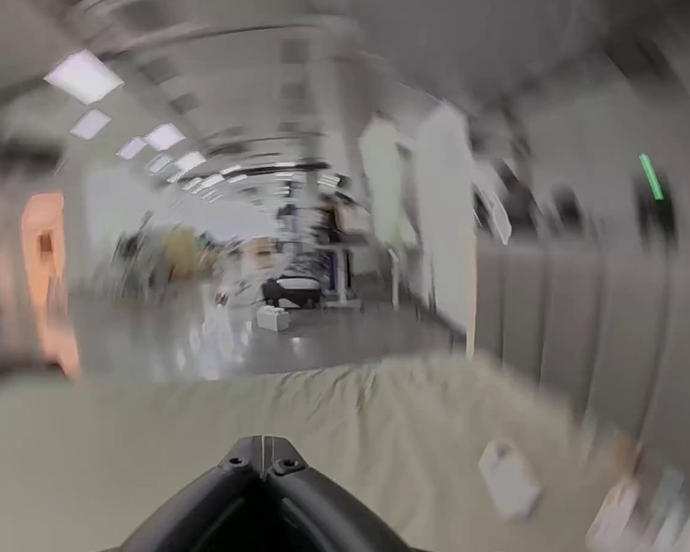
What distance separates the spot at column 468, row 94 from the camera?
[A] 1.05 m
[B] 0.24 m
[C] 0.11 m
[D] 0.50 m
A
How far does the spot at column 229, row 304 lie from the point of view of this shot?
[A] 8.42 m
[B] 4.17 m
B
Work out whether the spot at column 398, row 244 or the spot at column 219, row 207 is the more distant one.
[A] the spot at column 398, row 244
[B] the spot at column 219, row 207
B
